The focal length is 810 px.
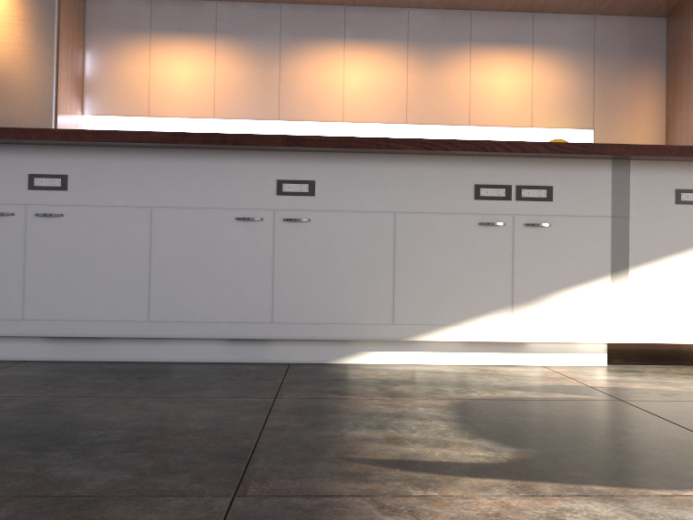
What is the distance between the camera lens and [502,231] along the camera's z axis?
3474 millimetres

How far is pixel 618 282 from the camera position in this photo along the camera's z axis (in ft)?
11.4

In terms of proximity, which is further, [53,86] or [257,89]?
[257,89]

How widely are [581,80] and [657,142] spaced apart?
764 millimetres

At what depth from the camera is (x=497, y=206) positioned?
137 inches

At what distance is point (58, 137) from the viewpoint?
3.32 meters

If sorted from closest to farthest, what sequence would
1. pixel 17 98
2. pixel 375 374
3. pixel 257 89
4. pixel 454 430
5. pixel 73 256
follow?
pixel 454 430
pixel 375 374
pixel 73 256
pixel 17 98
pixel 257 89

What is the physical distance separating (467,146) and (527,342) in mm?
908

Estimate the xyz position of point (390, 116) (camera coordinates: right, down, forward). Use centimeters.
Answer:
(33, -110, 614)

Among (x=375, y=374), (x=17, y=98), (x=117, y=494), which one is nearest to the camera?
(x=117, y=494)

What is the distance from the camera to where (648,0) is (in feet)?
19.2

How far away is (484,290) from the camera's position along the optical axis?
347cm

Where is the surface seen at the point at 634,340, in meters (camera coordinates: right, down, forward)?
(1.26, 0.35, 3.48)

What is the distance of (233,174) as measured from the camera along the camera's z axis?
3.45m

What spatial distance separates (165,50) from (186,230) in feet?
10.2

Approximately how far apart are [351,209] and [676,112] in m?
3.66

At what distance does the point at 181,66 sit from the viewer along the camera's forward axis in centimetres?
611

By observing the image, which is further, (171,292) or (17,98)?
(17,98)

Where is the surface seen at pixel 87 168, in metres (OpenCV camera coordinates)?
(-1.09, -0.38, 3.44)

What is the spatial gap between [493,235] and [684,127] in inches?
124

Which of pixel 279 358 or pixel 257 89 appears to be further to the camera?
pixel 257 89

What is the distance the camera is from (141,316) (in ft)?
11.3

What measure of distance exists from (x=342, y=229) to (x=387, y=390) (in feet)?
3.10
